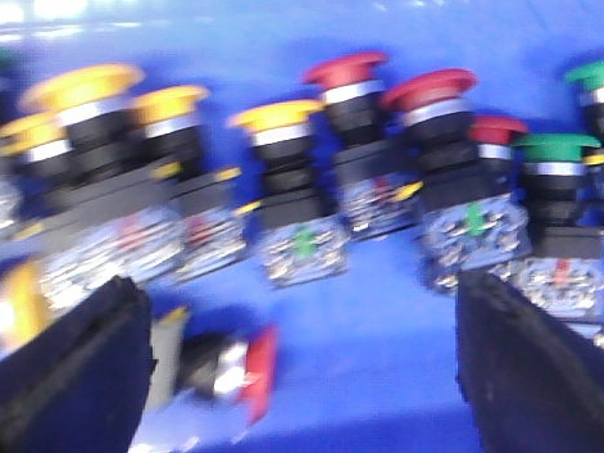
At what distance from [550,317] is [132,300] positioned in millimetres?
67

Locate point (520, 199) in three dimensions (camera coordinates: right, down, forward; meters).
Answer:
(0.095, -0.012, 0.275)

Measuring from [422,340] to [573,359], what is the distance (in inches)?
8.34

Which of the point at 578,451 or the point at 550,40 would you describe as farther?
the point at 550,40

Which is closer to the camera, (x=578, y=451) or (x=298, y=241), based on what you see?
(x=578, y=451)

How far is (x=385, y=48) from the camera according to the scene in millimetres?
290

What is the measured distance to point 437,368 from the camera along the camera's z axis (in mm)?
292

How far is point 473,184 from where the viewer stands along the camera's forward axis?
0.24 metres

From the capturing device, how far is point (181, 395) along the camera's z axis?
279 millimetres

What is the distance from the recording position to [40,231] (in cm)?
24.6

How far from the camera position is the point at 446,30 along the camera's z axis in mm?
293

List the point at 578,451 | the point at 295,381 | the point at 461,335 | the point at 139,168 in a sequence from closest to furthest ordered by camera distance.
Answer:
1. the point at 578,451
2. the point at 461,335
3. the point at 139,168
4. the point at 295,381

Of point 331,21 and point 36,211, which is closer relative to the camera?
point 36,211

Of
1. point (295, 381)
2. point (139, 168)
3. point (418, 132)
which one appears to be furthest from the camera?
point (295, 381)

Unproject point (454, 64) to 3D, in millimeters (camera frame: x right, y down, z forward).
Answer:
(72, -76, 293)

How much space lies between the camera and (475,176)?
0.24 m

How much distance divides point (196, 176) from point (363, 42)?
0.337ft

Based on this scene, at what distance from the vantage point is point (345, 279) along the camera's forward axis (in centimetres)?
28.9

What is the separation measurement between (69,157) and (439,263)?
0.14 meters

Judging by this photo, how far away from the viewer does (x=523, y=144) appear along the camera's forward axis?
0.27 meters

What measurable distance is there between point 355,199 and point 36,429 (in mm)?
198

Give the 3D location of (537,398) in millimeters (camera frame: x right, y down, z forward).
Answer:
(33, 23, 90)

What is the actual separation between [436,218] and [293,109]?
0.237 feet
